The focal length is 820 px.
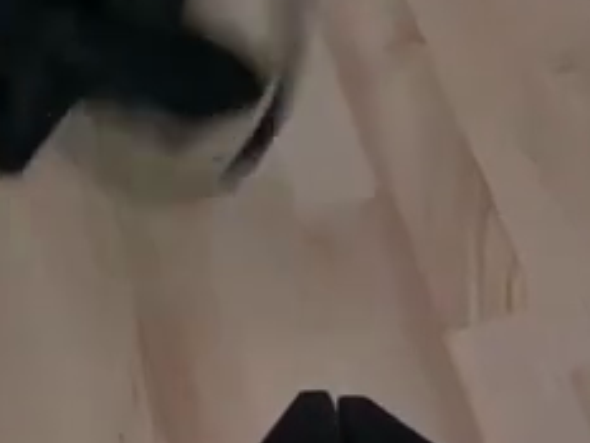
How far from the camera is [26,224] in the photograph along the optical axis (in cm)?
43.8

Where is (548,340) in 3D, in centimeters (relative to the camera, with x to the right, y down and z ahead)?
(11.7, 5.5, 38.0)

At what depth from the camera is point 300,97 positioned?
1.488 feet

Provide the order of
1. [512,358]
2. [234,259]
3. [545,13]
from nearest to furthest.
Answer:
[512,358] → [234,259] → [545,13]

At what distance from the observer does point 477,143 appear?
430 mm

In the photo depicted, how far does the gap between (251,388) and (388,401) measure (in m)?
0.064

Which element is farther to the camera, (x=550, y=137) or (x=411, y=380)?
(x=550, y=137)

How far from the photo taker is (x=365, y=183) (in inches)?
16.77

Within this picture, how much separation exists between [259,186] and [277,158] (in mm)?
18

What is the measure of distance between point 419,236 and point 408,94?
0.273ft

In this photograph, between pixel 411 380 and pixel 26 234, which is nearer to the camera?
pixel 411 380

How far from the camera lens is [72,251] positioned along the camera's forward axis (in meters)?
0.427

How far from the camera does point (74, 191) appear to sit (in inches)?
17.45

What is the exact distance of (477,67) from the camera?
17.73 inches

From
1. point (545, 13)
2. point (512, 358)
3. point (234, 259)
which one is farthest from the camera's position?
point (545, 13)

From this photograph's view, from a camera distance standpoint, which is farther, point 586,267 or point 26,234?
point 26,234

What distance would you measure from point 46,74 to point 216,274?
13.8 centimetres

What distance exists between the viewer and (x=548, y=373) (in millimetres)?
373

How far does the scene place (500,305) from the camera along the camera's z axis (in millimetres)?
390

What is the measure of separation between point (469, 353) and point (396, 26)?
0.191m

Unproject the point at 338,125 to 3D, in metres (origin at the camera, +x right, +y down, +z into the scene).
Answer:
(0.022, -0.050, 0.443)

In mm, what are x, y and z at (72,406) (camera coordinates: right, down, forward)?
(-109, 90, 389)

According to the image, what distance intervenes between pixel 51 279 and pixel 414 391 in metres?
0.193
